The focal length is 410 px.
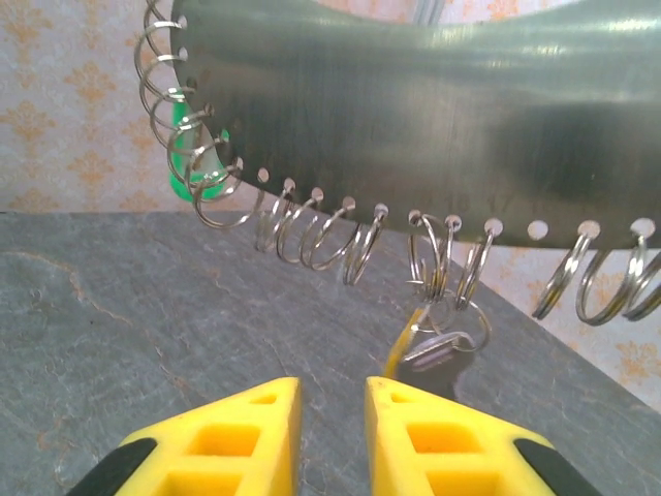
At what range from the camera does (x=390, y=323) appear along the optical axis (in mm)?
515

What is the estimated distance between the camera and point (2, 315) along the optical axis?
0.366m

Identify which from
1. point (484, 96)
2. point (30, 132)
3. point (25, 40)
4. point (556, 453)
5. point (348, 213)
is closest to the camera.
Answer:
point (556, 453)

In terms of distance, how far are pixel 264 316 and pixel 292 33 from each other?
0.390m

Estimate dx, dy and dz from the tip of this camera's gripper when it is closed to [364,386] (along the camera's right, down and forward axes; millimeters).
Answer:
(29, 108, 314)

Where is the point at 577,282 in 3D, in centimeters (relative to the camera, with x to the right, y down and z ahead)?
(35.2, 5.5, 58.1)

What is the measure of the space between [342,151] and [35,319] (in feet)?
1.305

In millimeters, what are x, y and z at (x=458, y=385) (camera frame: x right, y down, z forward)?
(136, 156, 445)

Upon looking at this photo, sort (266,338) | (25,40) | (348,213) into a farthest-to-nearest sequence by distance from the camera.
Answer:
(25,40), (266,338), (348,213)

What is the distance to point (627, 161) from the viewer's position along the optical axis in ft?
0.268

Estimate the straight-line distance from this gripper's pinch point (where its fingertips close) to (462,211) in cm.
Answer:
5.4

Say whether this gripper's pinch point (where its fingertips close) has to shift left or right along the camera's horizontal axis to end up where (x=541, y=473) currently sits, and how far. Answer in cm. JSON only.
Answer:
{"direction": "right", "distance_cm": 2.8}

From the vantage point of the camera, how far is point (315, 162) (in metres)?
0.111

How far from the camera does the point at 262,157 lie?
0.390ft

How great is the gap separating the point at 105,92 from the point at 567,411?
71.8cm

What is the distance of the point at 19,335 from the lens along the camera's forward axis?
0.353 m

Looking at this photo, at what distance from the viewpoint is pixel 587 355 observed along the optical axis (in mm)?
571

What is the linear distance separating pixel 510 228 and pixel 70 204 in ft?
2.239

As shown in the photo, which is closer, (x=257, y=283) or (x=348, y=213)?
(x=348, y=213)

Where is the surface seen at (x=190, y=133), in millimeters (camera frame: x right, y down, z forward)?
(-47, -36, 131)

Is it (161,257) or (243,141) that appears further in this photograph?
(161,257)

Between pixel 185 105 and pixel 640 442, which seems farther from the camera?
pixel 640 442

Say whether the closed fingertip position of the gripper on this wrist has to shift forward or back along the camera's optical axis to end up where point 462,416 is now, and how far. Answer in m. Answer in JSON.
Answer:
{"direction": "back", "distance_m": 0.022}

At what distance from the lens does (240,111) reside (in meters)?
0.118

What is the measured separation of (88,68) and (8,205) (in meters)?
0.225

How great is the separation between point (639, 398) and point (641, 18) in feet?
1.990

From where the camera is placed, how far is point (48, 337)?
0.359 m
